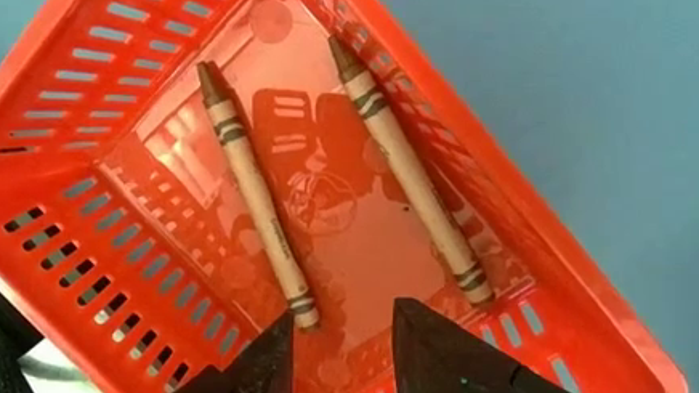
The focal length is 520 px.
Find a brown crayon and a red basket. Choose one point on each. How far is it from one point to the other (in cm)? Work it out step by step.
Brown crayon: at (367, 98), depth ≈ 14.6 cm
Red basket: at (79, 196), depth ≈ 16.5 cm
Offset across the image ≈ 9.2 cm
Depth offset = 16.5 − 14.6 = 1.9 cm
Distance = √(offset across the image² + depth offset²) = √(9.2² + 1.9²) = 9.4 cm
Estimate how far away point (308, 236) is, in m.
0.171
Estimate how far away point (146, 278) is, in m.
0.168
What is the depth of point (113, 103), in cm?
15.1
